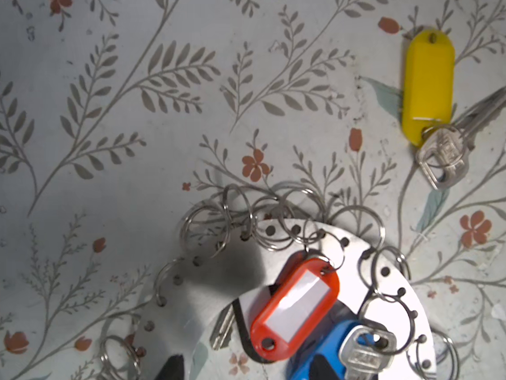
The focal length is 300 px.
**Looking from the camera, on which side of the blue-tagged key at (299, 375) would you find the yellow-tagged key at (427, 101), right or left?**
Right.

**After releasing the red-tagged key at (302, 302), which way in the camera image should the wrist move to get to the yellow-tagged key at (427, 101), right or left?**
Right.

